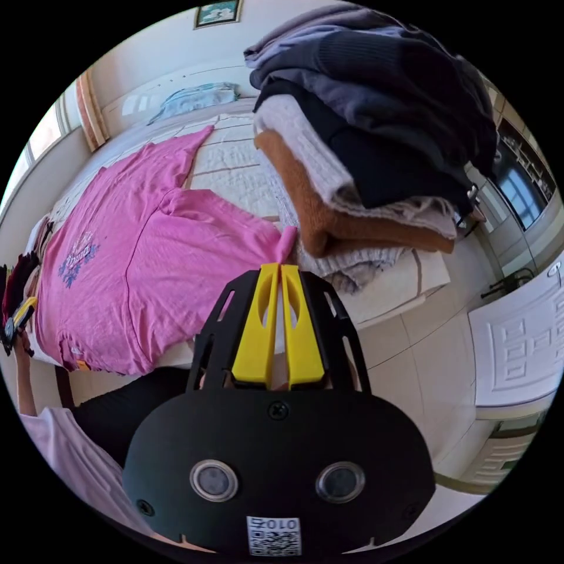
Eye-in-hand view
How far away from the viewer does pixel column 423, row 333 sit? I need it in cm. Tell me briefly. Depth: 75.1 cm.
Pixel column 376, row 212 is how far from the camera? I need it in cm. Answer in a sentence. Its depth is about 12.1 cm.
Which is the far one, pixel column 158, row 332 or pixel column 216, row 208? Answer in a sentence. Pixel column 216, row 208 sits farther back.
